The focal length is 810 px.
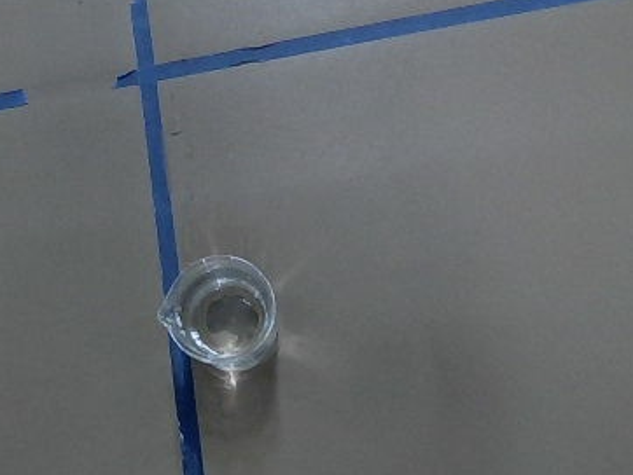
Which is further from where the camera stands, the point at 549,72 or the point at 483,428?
the point at 549,72

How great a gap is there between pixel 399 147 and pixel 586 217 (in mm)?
101

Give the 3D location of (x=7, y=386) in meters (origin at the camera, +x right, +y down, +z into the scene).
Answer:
(-0.162, 0.079, 0.411)

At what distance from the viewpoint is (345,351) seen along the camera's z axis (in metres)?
0.41

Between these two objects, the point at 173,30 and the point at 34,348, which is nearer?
the point at 34,348

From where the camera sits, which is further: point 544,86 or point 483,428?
point 544,86

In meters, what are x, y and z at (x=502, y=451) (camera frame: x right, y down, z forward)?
(0.090, 0.104, 0.403)

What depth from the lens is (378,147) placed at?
17.29 inches

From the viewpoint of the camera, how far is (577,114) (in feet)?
1.45

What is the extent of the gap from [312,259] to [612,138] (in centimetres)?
16.7

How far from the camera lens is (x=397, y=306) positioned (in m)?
0.42

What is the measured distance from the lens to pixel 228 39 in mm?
455

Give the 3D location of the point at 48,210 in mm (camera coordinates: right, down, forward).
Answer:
(-148, -15, 433)

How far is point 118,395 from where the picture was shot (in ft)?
1.34

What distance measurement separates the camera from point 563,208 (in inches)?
16.95

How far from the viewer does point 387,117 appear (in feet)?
1.45

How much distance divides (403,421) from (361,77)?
0.605 ft

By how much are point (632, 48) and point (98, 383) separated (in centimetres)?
33.2

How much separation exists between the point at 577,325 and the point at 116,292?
0.24 meters

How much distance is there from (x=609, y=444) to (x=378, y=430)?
10.9 cm

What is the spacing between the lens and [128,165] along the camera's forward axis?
438mm
